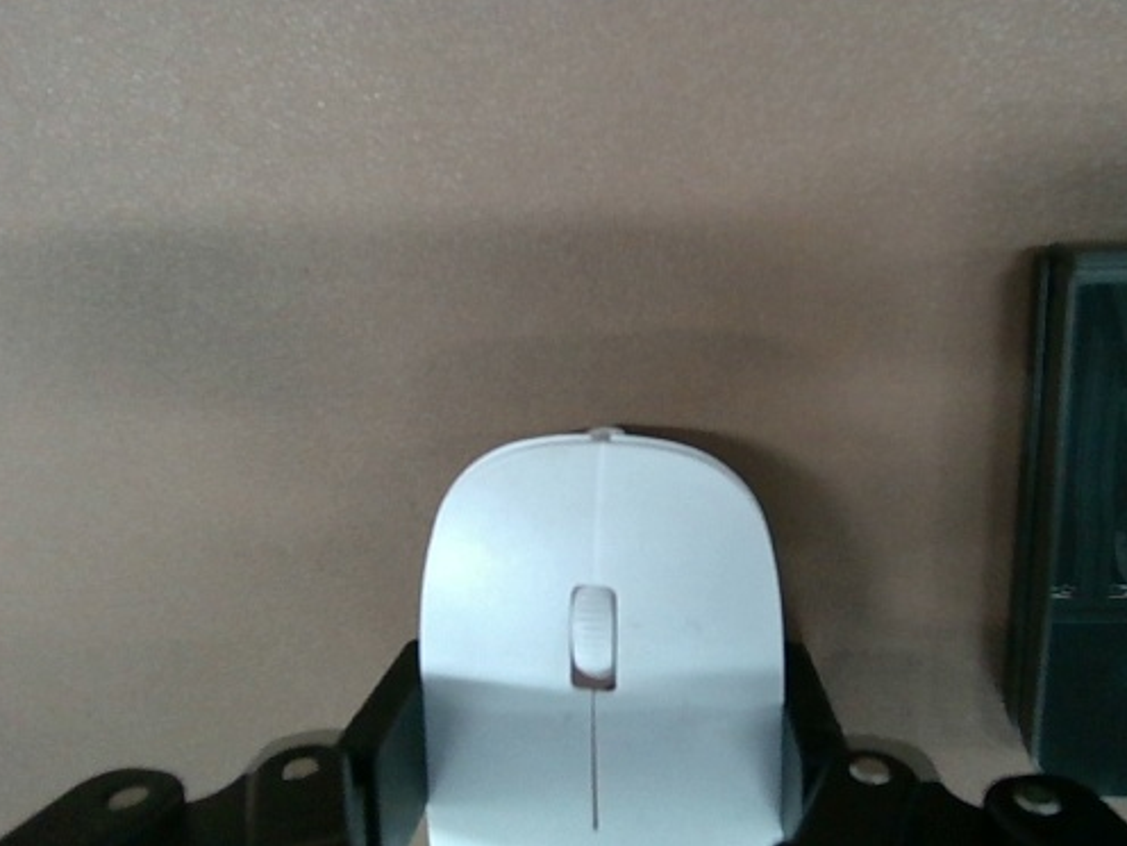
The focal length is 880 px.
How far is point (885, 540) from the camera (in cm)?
14.2
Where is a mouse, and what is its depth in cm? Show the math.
Location: (598, 672)
Edges: (423, 674), (782, 674)
Size in pixels = 782 - 423 = 359 px
Actual size ~ 5.4 cm
Distance = focal length * actual size / size in pixels = 880 * 5.4 / 359 = 13.2 cm
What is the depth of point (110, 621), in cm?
16.1
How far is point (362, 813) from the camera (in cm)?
11.3
